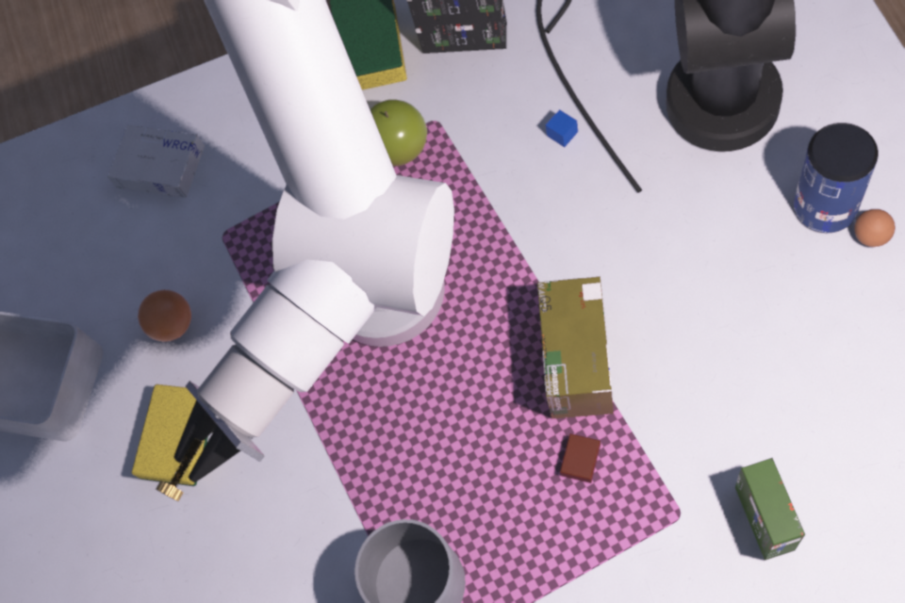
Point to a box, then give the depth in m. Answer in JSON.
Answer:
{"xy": [769, 509], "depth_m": 1.053}

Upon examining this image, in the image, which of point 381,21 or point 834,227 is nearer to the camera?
point 834,227

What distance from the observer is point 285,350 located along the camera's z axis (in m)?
0.831

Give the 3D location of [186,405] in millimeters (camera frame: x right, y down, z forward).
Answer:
(-282, 110, 1238)

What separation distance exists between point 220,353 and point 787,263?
2.019 feet

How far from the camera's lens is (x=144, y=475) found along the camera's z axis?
3.989 ft

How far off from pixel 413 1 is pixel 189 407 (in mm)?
507

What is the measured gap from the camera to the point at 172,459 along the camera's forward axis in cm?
121.7

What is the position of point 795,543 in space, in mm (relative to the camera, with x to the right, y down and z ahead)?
(313, 221, 1068)

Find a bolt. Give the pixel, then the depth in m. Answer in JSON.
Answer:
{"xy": [184, 465], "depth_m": 0.859}

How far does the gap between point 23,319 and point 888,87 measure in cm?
97.8

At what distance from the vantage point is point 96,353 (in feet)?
4.225

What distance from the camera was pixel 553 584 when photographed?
3.722 ft

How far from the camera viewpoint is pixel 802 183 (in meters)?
1.181

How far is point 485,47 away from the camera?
54.13 inches

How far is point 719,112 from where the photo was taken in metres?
1.256

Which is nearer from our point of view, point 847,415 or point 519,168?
point 847,415

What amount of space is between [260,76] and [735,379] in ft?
2.033

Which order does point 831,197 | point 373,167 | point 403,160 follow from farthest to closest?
point 403,160
point 831,197
point 373,167
